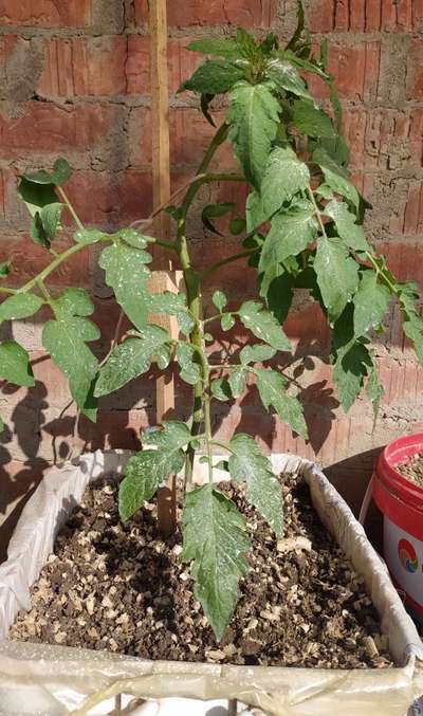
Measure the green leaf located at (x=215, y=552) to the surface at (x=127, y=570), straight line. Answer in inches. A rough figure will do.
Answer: Estimated: 9 in.
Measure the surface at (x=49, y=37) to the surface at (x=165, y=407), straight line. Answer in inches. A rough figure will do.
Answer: Estimated: 19 in.
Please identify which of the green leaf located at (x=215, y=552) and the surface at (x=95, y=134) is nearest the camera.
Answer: That would be the green leaf located at (x=215, y=552).
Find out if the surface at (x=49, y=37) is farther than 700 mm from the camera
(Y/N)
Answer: Y
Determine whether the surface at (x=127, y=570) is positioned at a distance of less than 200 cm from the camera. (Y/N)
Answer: Y
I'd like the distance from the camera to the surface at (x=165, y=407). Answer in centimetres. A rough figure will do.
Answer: Around 100 cm.
